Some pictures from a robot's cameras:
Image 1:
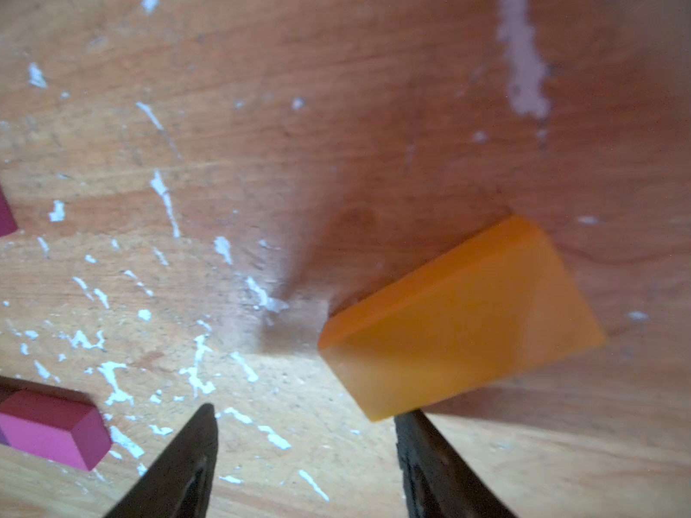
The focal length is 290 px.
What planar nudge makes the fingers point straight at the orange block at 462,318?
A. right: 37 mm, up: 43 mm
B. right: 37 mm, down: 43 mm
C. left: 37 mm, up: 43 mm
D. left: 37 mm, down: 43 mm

A.

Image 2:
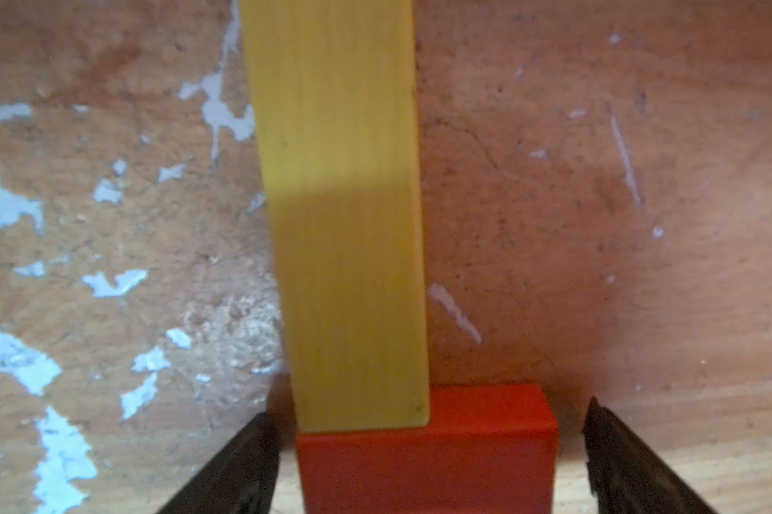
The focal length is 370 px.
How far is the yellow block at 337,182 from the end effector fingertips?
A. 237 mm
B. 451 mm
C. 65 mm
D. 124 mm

C.

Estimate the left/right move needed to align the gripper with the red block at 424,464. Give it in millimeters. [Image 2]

Left: 3 mm

